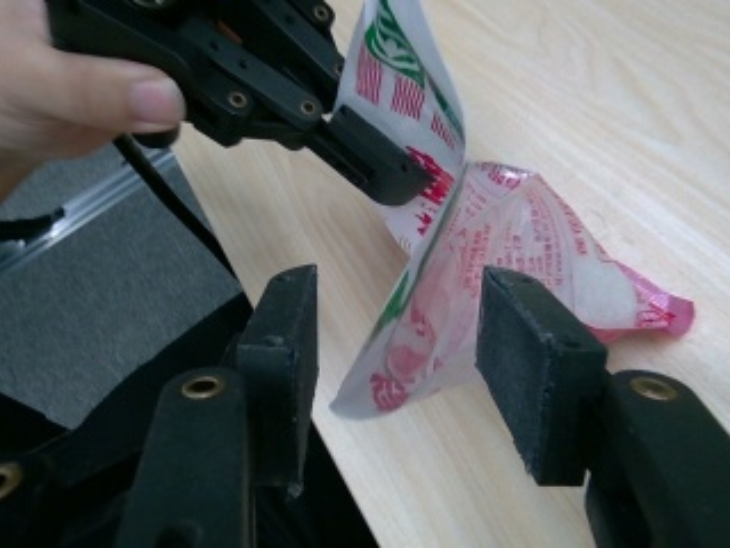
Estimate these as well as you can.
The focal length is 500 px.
> From this vantage point, how far off is the spot at column 124, row 67? Reply in plain English.
In camera coordinates, the spot at column 124, row 67 has a depth of 0.145 m.
> Of the spot at column 687, row 318 and the spot at column 589, row 373, which has the smaller depth? Reply in plain English.
Comparing the spot at column 687, row 318 with the spot at column 589, row 373, the nearer to the camera is the spot at column 589, row 373.
> State how much farther from the camera the spot at column 304, row 181 is than the spot at column 696, row 366. Reply in plain English.
In this image, the spot at column 304, row 181 is behind the spot at column 696, row 366 by roughly 0.096 m.
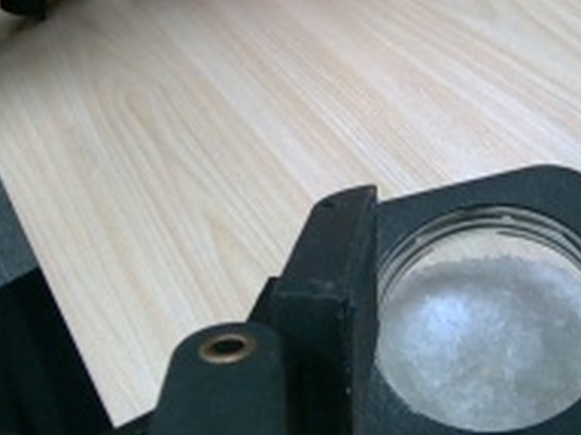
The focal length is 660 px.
> From this vantage point, how far off is the spot at column 123, row 123? Reply in plain English.
In camera coordinates, the spot at column 123, row 123 has a depth of 0.348 m.
> Of the spot at column 393, row 25 and the spot at column 126, row 314, which has the smaller depth? Reply in plain English.
Comparing the spot at column 393, row 25 with the spot at column 126, row 314, the nearer to the camera is the spot at column 126, row 314.
> State how much farther from the camera the spot at column 244, row 101 is than the spot at column 430, row 202. Reply in plain English.
In this image, the spot at column 244, row 101 is behind the spot at column 430, row 202 by roughly 0.167 m.
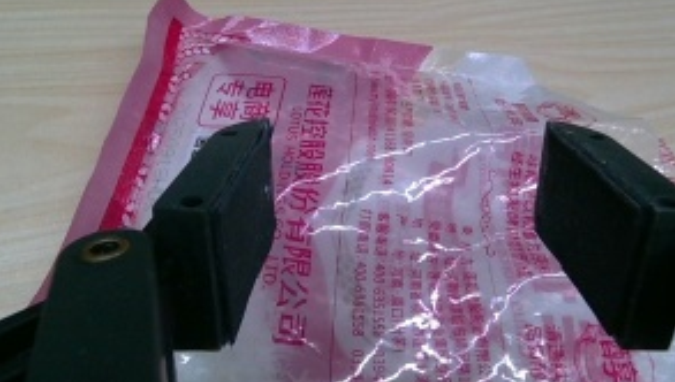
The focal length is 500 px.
> From this vantage point, how far off is the spot at column 316, row 286? Reply in plain English.
In camera coordinates, the spot at column 316, row 286 has a depth of 0.130 m.
> Of the spot at column 171, row 263 and the spot at column 540, row 258, which has the smaller depth? Reply in plain English.
Comparing the spot at column 171, row 263 with the spot at column 540, row 258, the nearer to the camera is the spot at column 171, row 263.
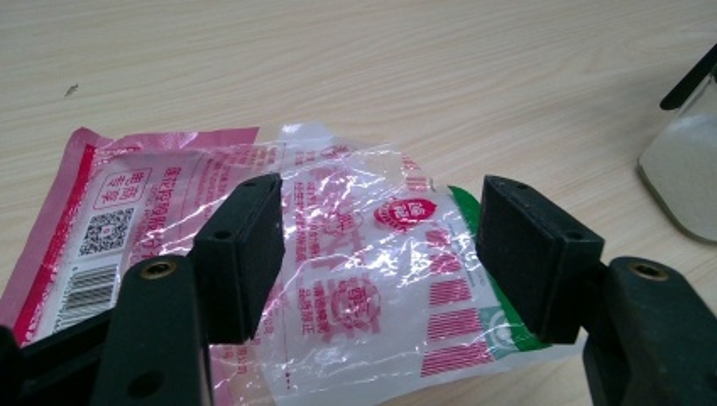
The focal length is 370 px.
> From this vantage point, how far off is the spot at column 469, row 295? Reply in plain English.
In camera coordinates, the spot at column 469, row 295 has a depth of 0.149 m.
> Of the spot at column 159, row 305 and the spot at column 465, row 156, which has the smaller depth? Reply in plain English.
Comparing the spot at column 159, row 305 with the spot at column 465, row 156, the nearer to the camera is the spot at column 159, row 305.
